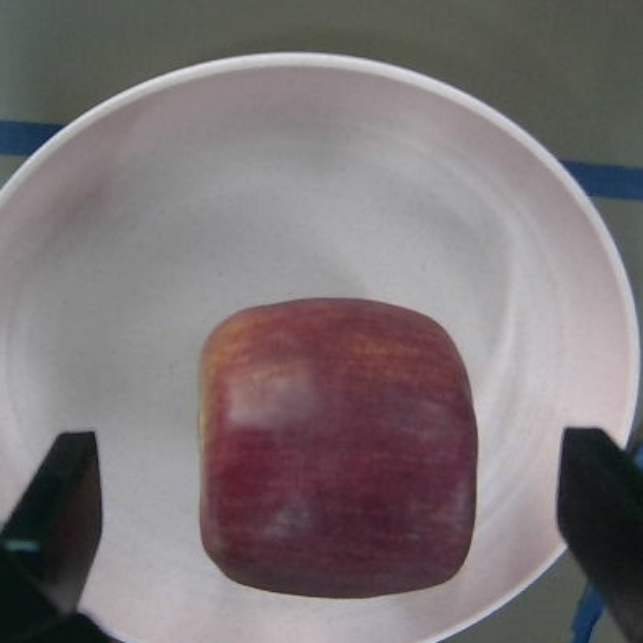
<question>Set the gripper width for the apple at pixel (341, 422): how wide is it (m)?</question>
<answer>roughly 0.062 metres</answer>
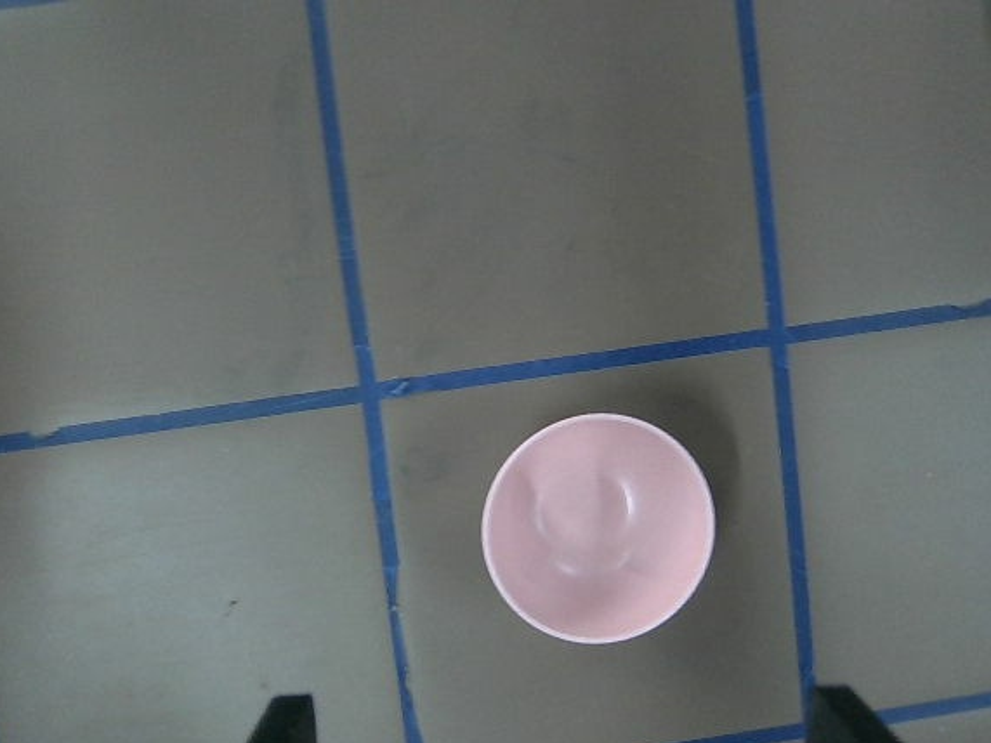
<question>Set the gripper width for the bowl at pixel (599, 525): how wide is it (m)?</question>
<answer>roughly 0.119 metres</answer>
